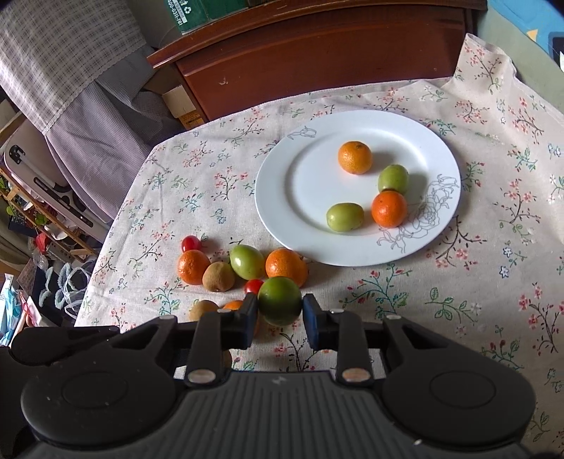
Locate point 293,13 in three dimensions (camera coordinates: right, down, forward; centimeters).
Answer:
(1.8, -27.1, 23.2)

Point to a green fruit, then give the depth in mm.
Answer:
(280, 300), 134 mm

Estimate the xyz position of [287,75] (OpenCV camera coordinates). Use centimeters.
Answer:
(1.2, -23.3, 32.6)

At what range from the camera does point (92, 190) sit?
0.558 m

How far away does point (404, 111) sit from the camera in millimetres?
282

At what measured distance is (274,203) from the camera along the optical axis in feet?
0.818

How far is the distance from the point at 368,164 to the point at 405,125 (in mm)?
81

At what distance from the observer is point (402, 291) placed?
0.175 meters

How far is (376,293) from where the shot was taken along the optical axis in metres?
0.182

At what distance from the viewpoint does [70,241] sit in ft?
2.566

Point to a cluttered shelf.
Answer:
(42,219)

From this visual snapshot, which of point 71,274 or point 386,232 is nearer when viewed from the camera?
point 386,232

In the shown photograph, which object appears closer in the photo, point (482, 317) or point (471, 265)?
point (482, 317)

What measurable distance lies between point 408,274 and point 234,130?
12.56 inches

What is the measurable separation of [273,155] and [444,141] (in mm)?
195

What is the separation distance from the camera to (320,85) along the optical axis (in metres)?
0.336

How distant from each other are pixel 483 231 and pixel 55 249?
4.222 feet

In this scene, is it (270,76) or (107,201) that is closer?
(270,76)

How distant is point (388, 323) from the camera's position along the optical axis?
0.083m
